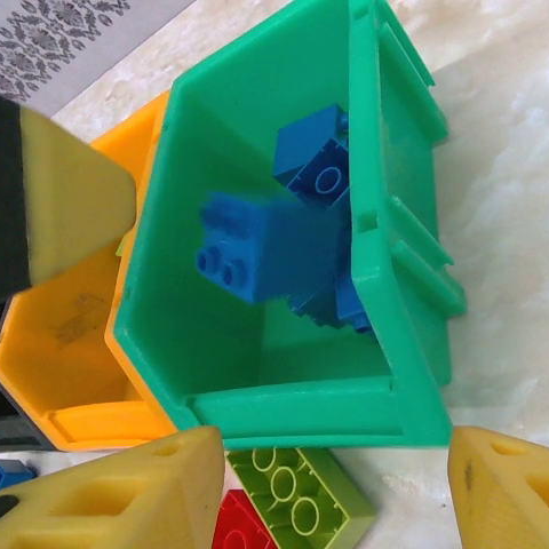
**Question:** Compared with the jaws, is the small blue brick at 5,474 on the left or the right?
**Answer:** Left.

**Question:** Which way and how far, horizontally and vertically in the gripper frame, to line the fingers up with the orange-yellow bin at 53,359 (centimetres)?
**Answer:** Left 16.6 centimetres / down 8.5 centimetres.

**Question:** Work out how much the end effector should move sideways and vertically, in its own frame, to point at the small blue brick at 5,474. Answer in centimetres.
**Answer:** Left 23.3 centimetres / down 18.9 centimetres.

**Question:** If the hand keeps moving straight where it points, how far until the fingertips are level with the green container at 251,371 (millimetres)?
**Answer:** 115 millimetres.

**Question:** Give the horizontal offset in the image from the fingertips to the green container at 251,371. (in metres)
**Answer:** Left 0.042 metres.

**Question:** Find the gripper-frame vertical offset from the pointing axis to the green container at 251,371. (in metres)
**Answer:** Down 0.067 metres.

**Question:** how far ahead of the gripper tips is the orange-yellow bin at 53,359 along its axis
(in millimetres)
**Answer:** 148 millimetres.

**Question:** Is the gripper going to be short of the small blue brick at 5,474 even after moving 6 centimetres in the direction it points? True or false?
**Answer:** True.

